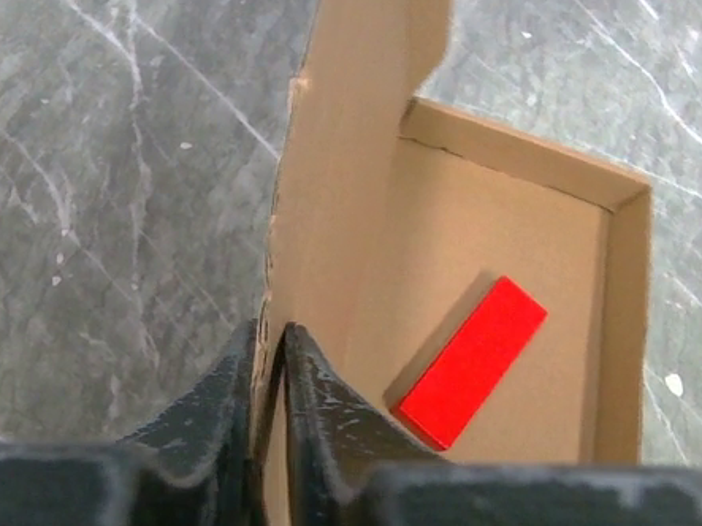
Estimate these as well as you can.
**Question:** How far to the left or right of where the gripper is pointing is the small red block in inches? Answer in JSON. Positive means right.
**Answer:** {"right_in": 3.1}

**Question:** Measure how far the cardboard at (412, 202) is from the gripper's fingertips. (Unit: inches) Answer in JSON.
**Answer:** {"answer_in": 7.3}

